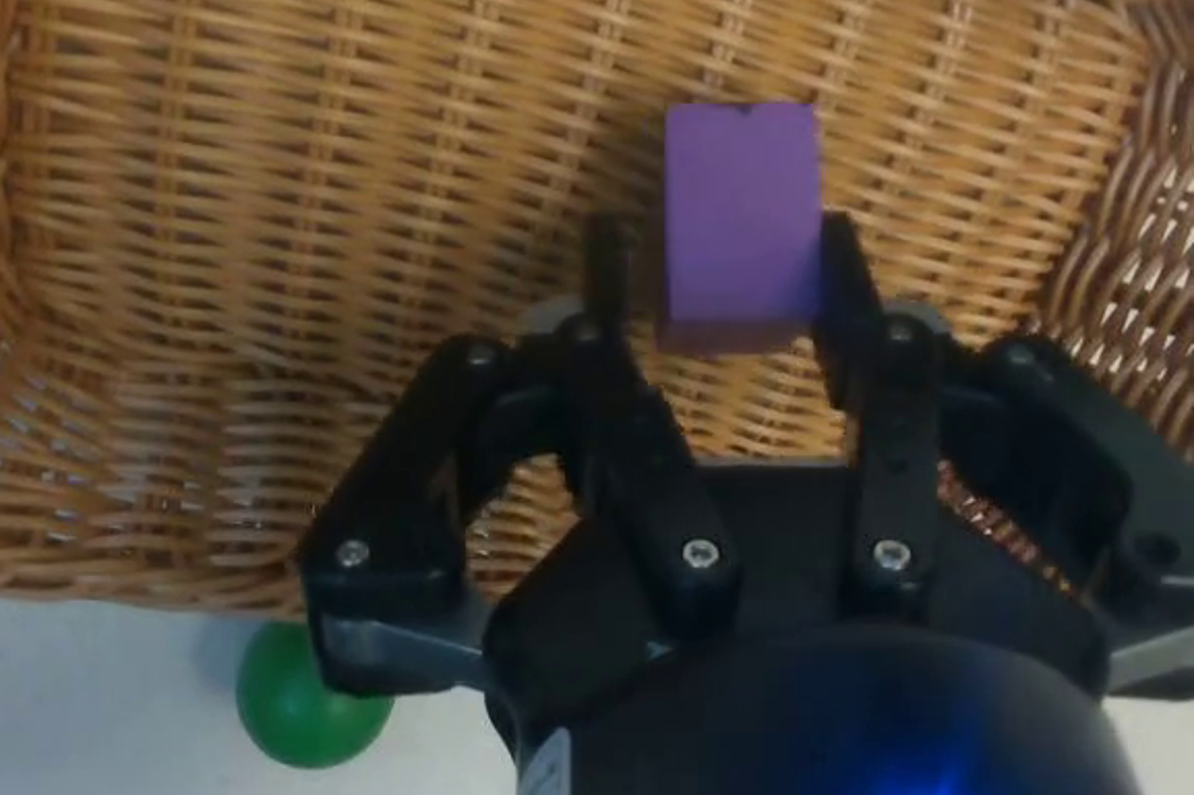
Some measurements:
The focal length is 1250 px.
width across the block at column 743, row 185	1.1 inches
the block at column 743, row 185 major axis length	1.8 inches
